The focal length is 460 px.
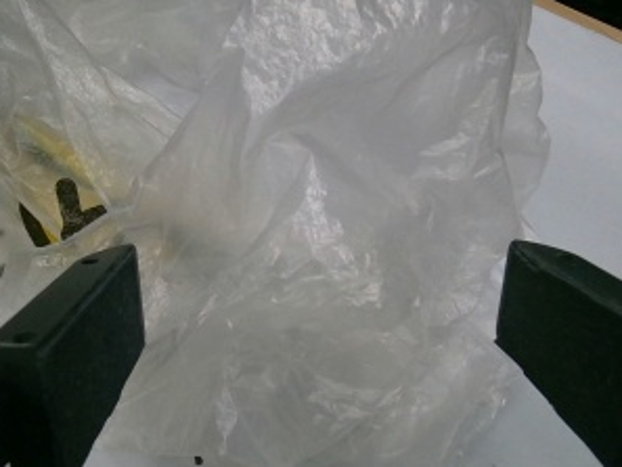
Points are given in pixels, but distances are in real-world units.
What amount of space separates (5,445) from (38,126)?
0.649 ft

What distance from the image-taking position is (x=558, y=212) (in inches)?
8.81

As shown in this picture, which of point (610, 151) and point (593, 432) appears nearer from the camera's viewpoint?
point (593, 432)

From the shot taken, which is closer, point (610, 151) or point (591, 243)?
point (591, 243)

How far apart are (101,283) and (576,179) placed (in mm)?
239

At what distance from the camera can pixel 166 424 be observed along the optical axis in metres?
0.13

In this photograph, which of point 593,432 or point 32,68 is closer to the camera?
point 593,432

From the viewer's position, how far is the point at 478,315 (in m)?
0.17

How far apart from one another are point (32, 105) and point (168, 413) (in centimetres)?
16.7

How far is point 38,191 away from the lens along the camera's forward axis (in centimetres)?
21.1

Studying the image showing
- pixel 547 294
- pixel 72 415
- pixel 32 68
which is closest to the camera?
pixel 72 415

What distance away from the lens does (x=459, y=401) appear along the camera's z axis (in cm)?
15.3

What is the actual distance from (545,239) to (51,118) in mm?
240

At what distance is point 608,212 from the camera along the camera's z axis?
0.741 feet

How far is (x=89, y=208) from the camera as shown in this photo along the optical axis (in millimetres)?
217

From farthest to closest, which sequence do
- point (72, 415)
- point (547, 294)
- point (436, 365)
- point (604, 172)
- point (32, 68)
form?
point (604, 172) > point (32, 68) > point (436, 365) > point (547, 294) > point (72, 415)

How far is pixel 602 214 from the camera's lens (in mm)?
225

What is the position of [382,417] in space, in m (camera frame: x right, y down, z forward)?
(0.023, 0.060, 0.148)

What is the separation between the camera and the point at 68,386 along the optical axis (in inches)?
2.38

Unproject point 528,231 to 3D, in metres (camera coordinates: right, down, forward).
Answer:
(0.096, -0.001, 0.207)

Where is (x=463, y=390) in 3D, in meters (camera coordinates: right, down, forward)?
(0.051, 0.053, 0.155)

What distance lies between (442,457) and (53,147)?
0.699 feet

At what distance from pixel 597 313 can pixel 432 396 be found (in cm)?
8.4
